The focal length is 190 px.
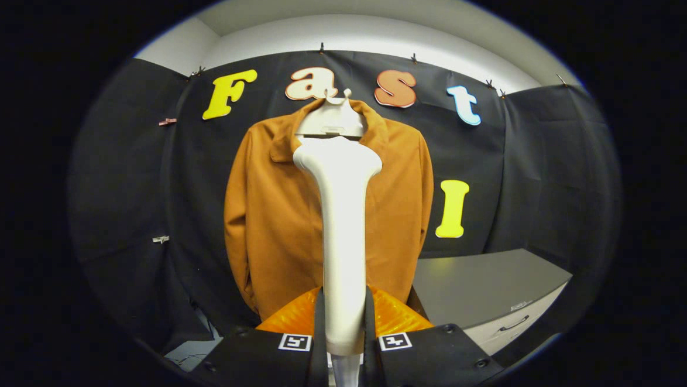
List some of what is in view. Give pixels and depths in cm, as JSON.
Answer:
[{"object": "brown jacket", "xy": [272, 221], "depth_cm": 34.8}, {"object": "steamer", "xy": [343, 221], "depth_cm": 12.3}]

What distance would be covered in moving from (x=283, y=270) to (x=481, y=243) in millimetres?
1028

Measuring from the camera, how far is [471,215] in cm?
81.6

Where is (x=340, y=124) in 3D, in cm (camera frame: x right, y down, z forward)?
(-0.6, -16.5, 37.6)

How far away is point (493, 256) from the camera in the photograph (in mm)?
449

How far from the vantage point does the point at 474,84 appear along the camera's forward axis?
77.2 centimetres

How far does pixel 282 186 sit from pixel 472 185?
0.887 metres

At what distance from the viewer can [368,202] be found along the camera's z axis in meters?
0.358

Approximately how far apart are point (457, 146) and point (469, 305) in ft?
2.684

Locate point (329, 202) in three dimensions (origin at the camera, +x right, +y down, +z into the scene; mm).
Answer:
(-10, 7, 129)

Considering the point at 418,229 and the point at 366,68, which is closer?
the point at 418,229

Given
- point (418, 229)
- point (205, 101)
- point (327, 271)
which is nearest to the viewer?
point (327, 271)

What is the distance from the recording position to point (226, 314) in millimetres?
778

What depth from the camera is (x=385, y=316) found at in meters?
0.085

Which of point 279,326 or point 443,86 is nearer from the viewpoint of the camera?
point 279,326

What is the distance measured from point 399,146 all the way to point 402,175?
71mm

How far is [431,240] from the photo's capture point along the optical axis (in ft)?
2.689

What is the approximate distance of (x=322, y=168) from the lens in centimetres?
13.7
